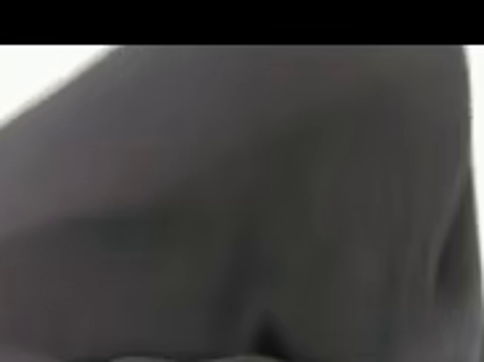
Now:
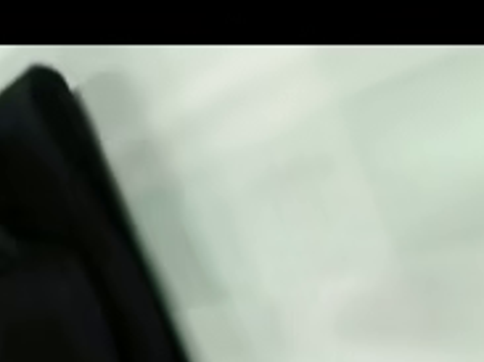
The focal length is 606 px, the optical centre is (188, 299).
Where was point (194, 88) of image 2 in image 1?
out of view
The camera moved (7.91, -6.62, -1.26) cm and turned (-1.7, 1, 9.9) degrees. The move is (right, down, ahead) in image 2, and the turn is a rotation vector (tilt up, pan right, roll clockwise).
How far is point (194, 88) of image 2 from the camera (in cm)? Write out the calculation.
Same point in image 1: out of view, so can't triangulate
Depth ≈ 17.6 cm
